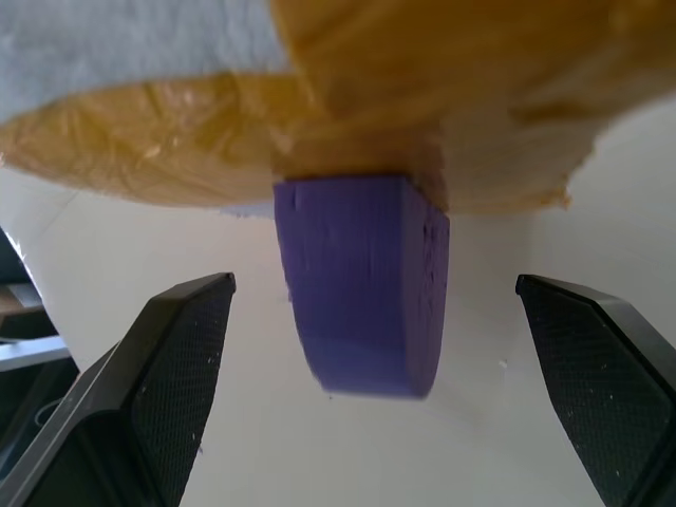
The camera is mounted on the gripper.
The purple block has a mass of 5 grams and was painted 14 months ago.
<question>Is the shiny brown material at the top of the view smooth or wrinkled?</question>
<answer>The shiny brown material is wrinkled.</answer>
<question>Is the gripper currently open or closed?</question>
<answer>The gripper is open.</answer>
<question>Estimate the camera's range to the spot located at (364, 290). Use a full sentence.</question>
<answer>The estimated depth of the spot located at (364, 290) from the camera is 7.1 cm.</answer>
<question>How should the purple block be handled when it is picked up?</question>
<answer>It should be grasped steadily by two opposite sides and moved clear of the brown material near it.</answer>
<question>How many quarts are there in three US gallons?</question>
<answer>There are 12 quarts in three US gallons.</answer>
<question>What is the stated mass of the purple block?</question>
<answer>5 grams</answer>
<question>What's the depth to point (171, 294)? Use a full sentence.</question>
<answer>From where the picture was taken, point (171, 294) is about 8.1 cm away.</answer>
